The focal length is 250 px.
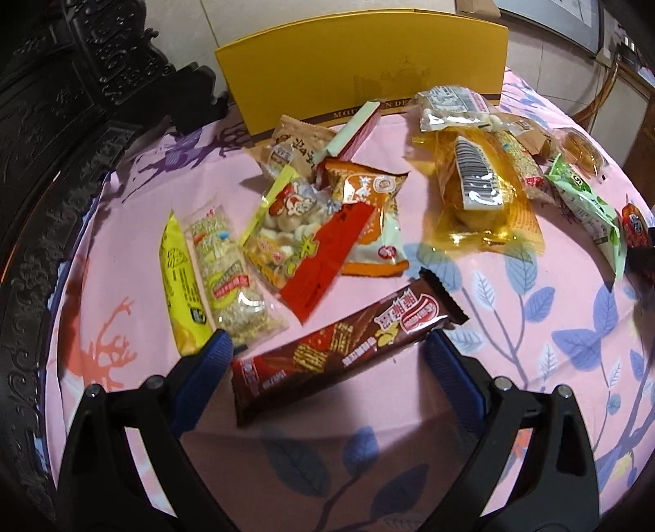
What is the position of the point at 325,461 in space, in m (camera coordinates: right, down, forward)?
(-0.001, 0.094, 0.090)

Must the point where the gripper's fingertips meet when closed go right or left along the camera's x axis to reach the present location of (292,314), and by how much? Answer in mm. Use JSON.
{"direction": "left", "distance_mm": 19}

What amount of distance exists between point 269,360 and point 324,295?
45mm

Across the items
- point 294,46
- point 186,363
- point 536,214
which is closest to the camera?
point 186,363

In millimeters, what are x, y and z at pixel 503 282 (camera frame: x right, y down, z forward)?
(102, 13, 120)

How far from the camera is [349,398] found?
106mm

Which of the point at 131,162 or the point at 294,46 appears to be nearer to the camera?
the point at 294,46

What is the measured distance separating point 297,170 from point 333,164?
0.027 metres

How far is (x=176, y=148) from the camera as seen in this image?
0.303m

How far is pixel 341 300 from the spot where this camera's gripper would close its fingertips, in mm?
16

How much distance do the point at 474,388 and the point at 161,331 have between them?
0.607 feet

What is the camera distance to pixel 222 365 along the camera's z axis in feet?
0.330

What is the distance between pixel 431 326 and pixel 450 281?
3.4 centimetres

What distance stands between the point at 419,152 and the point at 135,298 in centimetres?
27.5

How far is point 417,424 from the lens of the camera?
0.092 meters

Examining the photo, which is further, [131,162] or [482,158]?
[131,162]

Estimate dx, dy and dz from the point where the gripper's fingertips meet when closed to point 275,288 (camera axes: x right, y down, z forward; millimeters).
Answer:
(-31, -18, 17)

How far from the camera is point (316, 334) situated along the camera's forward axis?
0.377 ft

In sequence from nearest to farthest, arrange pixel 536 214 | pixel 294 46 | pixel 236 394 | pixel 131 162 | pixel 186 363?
pixel 186 363 < pixel 236 394 < pixel 536 214 < pixel 294 46 < pixel 131 162

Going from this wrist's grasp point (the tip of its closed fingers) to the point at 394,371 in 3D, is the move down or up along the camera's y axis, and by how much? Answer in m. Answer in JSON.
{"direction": "down", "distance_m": 0.019}

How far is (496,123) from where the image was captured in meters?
0.152

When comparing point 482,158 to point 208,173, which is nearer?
point 482,158

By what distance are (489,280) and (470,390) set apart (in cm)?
8.0

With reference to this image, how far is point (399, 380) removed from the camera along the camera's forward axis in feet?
0.348

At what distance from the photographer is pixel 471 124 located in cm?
15.1

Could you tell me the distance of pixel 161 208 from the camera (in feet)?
0.742

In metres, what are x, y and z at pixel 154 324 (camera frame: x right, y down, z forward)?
(-0.127, 0.047, 0.150)
